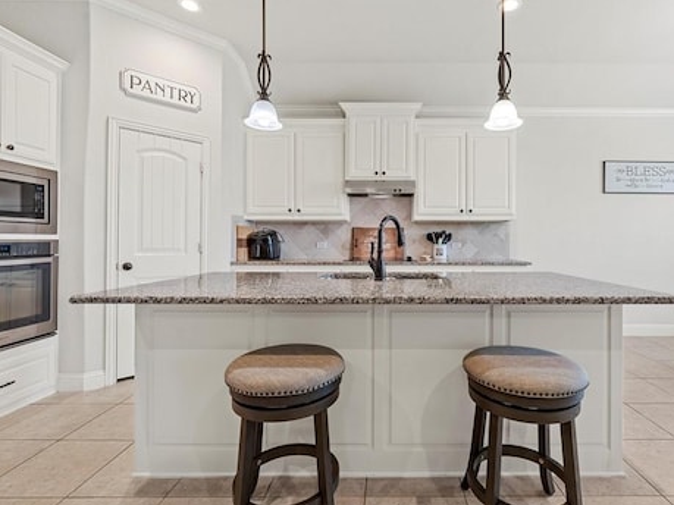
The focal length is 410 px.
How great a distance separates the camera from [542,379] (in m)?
1.26

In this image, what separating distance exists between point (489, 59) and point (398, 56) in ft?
2.90

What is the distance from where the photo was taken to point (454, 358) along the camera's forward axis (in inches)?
71.7

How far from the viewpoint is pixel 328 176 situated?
430 centimetres

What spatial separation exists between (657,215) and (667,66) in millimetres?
1566

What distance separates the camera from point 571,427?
125 centimetres

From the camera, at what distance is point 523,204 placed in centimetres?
439

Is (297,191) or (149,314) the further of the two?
(297,191)

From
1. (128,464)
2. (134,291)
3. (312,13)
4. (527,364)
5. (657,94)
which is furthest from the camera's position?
(657,94)

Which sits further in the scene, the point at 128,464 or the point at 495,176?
the point at 495,176

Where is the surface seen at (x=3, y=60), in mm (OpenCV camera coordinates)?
(-1994, -1170, 2722)

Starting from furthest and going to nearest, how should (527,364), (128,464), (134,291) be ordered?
(128,464)
(134,291)
(527,364)

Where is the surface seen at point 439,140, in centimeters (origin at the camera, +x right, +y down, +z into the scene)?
(109, -118, 412)

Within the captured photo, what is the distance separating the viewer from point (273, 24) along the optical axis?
339cm

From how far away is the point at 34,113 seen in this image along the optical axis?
2942 mm

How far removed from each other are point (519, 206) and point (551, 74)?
1416mm

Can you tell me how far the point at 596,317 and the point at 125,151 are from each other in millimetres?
3328

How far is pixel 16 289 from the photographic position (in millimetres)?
2872

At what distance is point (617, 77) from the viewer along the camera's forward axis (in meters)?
3.84

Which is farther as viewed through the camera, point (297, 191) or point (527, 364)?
point (297, 191)

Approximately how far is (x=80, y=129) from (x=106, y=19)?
2.78 feet

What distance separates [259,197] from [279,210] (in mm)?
257

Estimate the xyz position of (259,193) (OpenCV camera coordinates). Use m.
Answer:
(-0.78, -0.63, 4.39)
